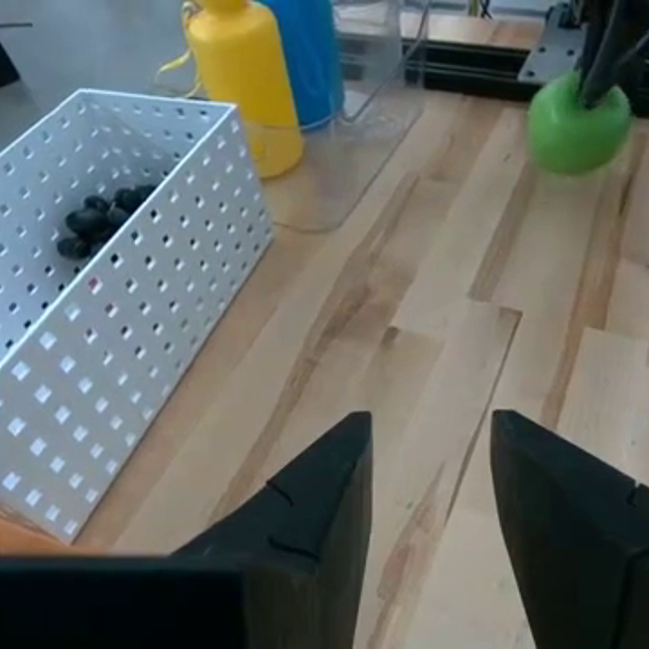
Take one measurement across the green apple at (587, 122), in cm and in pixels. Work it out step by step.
Physical span ≈ 7.6 cm
Endpoints: (529, 122), (630, 122)
Span in the image = 630 - 529 = 101 px
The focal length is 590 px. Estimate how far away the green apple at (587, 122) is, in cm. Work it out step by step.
Depth = focal length * physical span / span in the image = 590 * 7.6 / 101 = 44.4 cm
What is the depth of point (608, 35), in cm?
39.5
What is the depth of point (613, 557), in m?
0.062
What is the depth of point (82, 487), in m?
0.338
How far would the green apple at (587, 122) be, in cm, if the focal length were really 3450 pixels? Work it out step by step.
Depth = focal length * physical span / span in the image = 3450 * 7.6 / 101 = 259.6 cm
